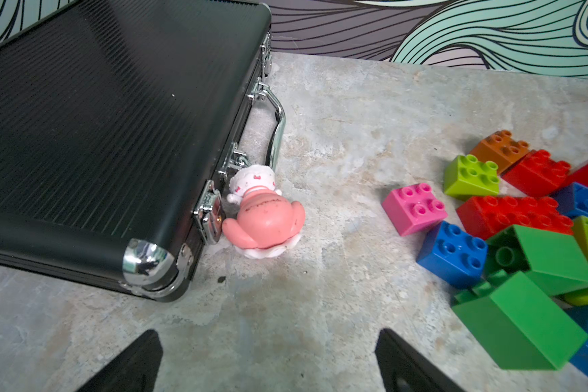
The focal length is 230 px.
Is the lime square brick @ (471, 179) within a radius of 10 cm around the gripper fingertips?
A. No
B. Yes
A.
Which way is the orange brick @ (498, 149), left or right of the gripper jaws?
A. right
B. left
A.
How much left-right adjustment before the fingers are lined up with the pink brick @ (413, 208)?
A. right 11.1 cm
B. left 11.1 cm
A.
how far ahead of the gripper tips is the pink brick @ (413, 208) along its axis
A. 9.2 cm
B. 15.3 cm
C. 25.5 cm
A.
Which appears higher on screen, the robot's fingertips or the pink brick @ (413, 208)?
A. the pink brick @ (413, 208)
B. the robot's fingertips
A.
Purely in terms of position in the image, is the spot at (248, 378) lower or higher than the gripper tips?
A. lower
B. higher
A.
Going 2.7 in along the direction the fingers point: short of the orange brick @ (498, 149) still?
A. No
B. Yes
B.
